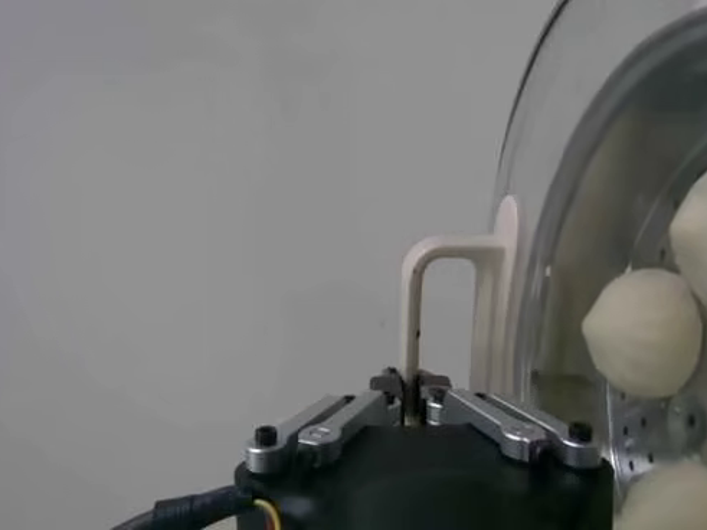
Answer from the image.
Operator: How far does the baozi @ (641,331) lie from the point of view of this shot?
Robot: 252 millimetres
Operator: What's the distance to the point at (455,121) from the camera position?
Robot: 498 millimetres
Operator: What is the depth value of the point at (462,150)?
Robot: 503 millimetres
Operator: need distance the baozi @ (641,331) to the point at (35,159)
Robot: 582 millimetres
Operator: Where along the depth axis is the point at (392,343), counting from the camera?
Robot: 544 millimetres
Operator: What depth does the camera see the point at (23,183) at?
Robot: 523 millimetres
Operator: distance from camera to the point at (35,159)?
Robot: 518 millimetres
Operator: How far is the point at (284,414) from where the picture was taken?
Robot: 567 millimetres
